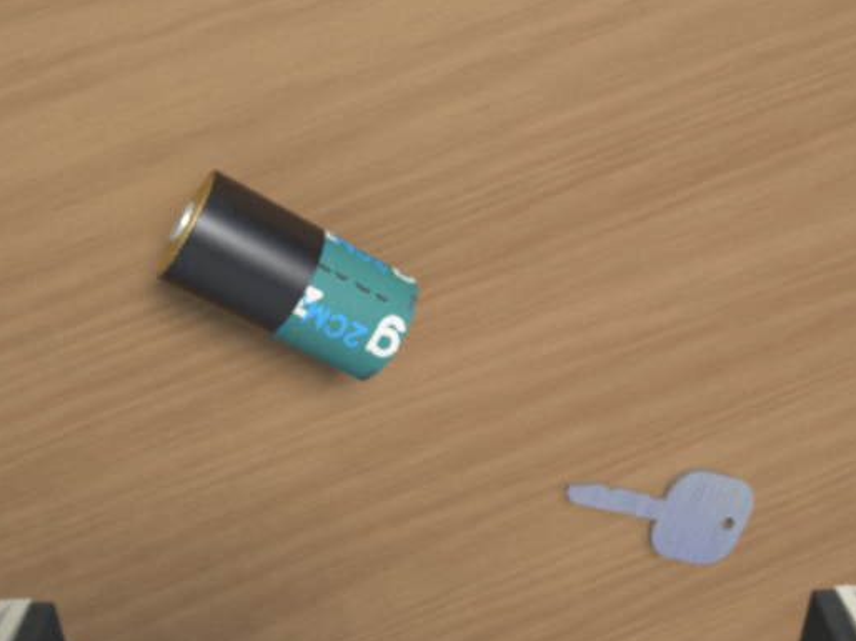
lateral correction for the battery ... Left
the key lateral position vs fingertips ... 2.7 inches right
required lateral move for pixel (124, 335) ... Left
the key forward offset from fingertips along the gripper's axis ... 5.5 inches
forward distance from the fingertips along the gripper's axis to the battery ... 4.3 inches
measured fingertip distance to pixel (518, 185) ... 5.9 inches
